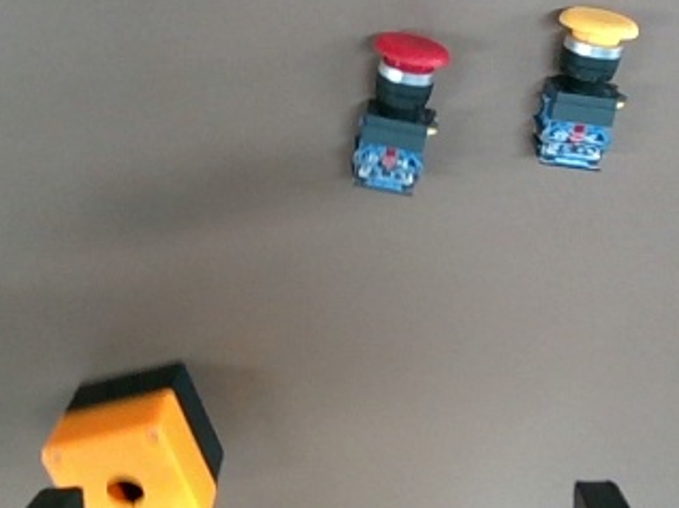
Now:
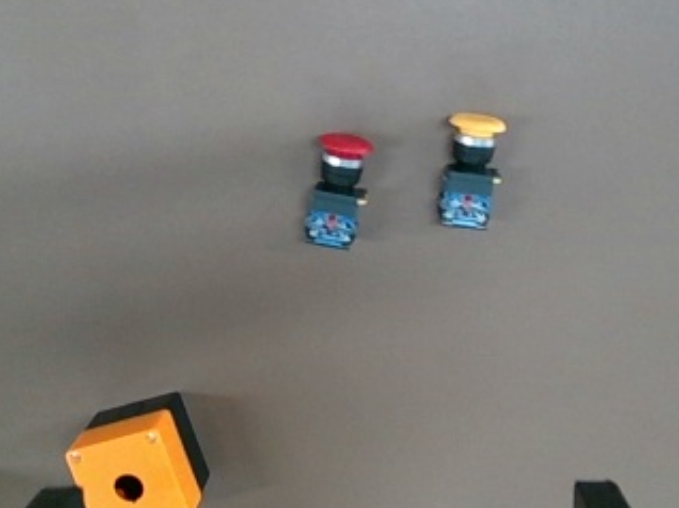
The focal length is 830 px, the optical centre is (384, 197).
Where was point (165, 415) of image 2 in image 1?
[168, 397]
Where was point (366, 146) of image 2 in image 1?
[439, 53]
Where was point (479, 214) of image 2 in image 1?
[592, 150]
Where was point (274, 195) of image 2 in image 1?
[307, 115]
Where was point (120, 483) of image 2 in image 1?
[116, 485]
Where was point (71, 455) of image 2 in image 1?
[51, 451]
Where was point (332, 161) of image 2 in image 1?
[391, 75]
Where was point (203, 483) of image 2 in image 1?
[217, 469]
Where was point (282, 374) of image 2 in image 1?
[316, 341]
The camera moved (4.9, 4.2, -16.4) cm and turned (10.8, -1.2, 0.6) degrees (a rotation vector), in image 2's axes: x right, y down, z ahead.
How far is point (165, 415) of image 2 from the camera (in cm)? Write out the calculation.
Same point in image 1: (168, 397)
Lens distortion: small
Corrected for the turn = (168, 397) rotated by (-10.8, 1.2, -0.6) degrees = (176, 573)
Shift in y = 573 - 415 = 158 px
Pixels from centre = 573 - 197 = 376 px
Depth = (focal length · move down - pixels from centre · move ahead) / shift = (830 · 4.2 - 376 · (-16.4)) / 158 = (3486 - (-6166.4)) / 158 = 9652.4 / 158 = 61.1 cm
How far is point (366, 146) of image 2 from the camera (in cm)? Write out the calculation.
Same point in image 1: (439, 53)
Lens distortion: small
Corrected for the turn = (439, 53) rotated by (-10.8, 1.2, -0.6) degrees = (455, 210)
Shift in x = 455 - 366 = 89 px
Pixels from centre = 455 - 384 = 71 px
Depth = (focal length · move right - pixels from centre · move ahead) / shift = (830 · 4.9 - 71 · (-16.4)) / 89 = (4067 - (-1164.4)) / 89 = 5231.4 / 89 = 58.8 cm
